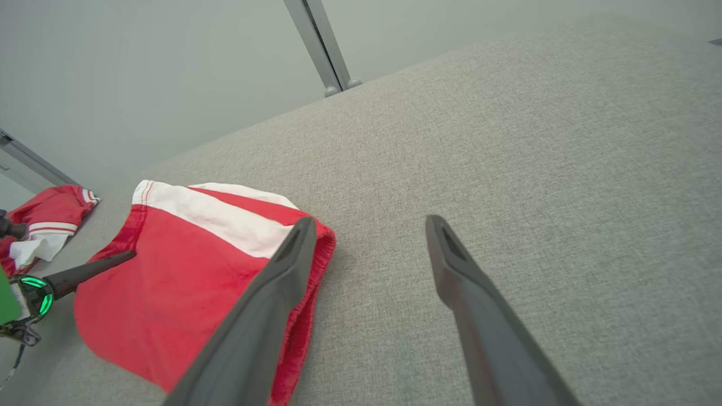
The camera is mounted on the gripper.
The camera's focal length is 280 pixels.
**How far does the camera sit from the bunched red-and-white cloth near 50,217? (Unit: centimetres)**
Roughly 40.0 centimetres.

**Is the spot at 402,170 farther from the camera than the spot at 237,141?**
no

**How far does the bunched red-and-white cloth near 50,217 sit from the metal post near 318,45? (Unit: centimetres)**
61.3 centimetres

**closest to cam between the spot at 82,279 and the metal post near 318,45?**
The spot at 82,279 is nearer the lens.

